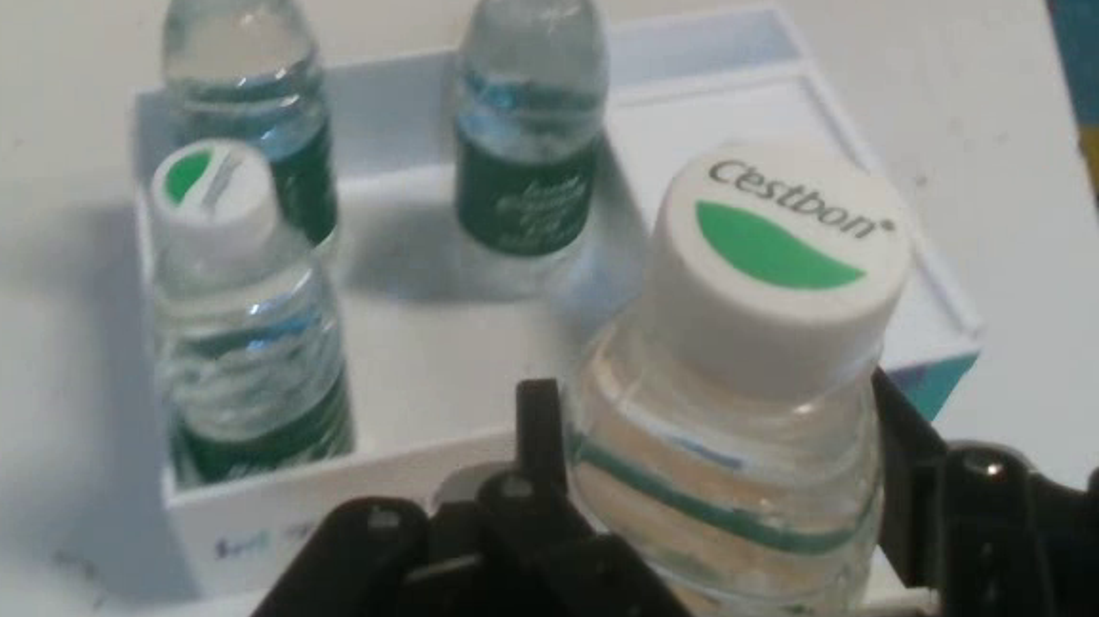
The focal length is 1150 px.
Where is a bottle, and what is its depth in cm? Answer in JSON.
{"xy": [250, 362], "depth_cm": 34.2}
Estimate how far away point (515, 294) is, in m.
0.514
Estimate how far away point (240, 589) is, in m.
0.428
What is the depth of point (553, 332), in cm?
50.8
